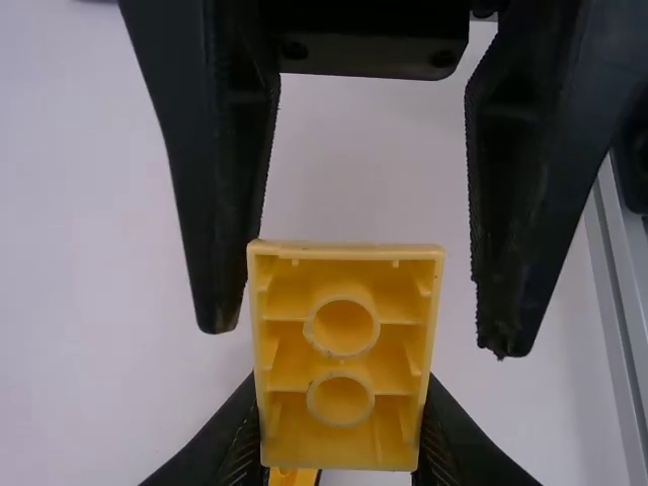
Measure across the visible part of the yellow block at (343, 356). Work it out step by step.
Actual size: about 3.1 cm
Opposite edges: (255, 353), (431, 359)
Size in the image = sqrt((431 - 255)^2 + (359 - 353)^2) = 176 px
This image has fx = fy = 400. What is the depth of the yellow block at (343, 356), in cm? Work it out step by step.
Depth = focal length * actual size / size in the image = 400 * 3.1 / 176 = 7.0 cm
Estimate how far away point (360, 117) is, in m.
0.364
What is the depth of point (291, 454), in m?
0.077
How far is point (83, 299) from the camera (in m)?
0.292
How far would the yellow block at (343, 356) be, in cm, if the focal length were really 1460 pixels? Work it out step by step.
Depth = focal length * actual size / size in the image = 1460 * 3.1 / 176 = 25.7 cm
